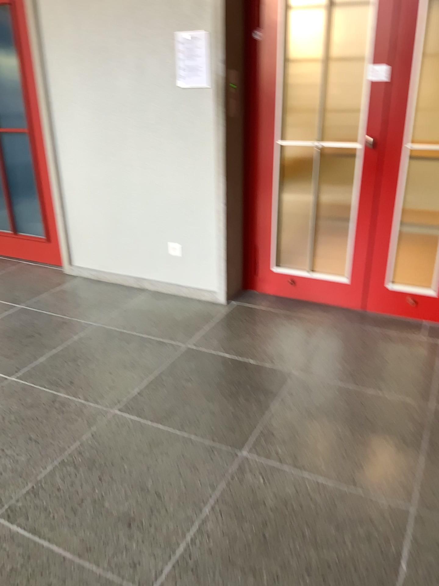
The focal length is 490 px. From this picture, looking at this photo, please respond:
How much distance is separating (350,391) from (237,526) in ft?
3.31

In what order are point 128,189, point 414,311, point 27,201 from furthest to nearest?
1. point 27,201
2. point 128,189
3. point 414,311

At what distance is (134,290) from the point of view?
3.67 metres

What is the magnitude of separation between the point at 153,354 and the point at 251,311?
0.83 meters

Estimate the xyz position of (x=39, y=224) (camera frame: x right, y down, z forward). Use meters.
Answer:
(-1.57, -0.58, 4.22)

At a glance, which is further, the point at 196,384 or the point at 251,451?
the point at 196,384

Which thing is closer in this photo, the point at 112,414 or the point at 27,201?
the point at 112,414

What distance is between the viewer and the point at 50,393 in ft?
8.14

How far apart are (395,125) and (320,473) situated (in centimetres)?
198

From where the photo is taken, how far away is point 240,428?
2215 mm

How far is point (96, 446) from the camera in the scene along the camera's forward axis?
83.1 inches

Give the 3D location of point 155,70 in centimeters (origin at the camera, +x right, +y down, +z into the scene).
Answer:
(-41, -140, 311)

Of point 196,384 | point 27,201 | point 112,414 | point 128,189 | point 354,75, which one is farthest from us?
point 27,201

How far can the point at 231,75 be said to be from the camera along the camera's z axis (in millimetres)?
2969

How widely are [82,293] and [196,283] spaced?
0.87 metres

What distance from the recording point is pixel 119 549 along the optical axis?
5.37 ft

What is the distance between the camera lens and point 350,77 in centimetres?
286

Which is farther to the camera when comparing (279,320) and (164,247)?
(164,247)

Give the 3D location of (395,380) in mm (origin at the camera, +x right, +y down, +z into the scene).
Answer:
(916, 464, 2555)

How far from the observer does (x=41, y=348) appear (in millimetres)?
2912

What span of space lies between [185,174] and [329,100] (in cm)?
102

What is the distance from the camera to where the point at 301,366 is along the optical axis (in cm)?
270

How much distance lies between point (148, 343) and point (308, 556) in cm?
162
